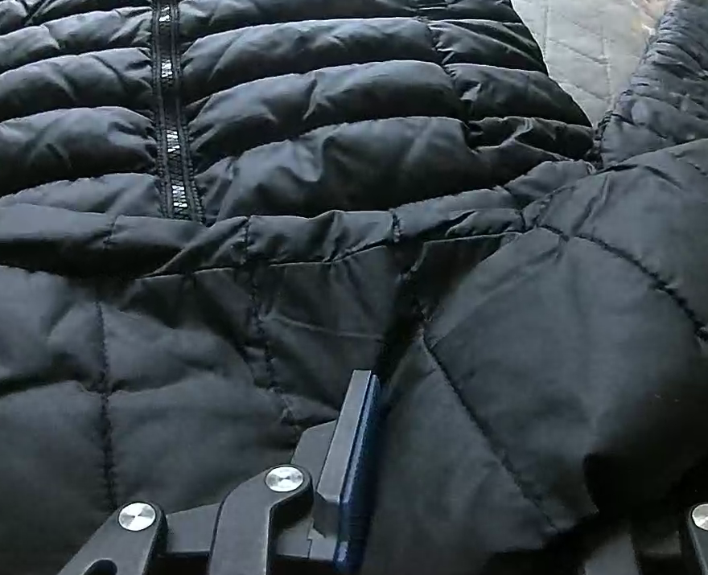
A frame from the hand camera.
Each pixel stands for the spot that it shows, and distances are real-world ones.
Operator: Give me the direct distance from the spot at pixel (321, 515) to the spot at pixel (500, 392).
Robot: 4 centimeters
Operator: Locate the black quilted puffer jacket and estimate the distance from the camera (cm).
Robot: (232, 117), 21 centimeters
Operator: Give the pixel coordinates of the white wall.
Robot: No white wall in view, so I can't say.
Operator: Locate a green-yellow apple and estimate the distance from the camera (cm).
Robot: I can't answer that: there isn't a green-yellow apple in the photo.
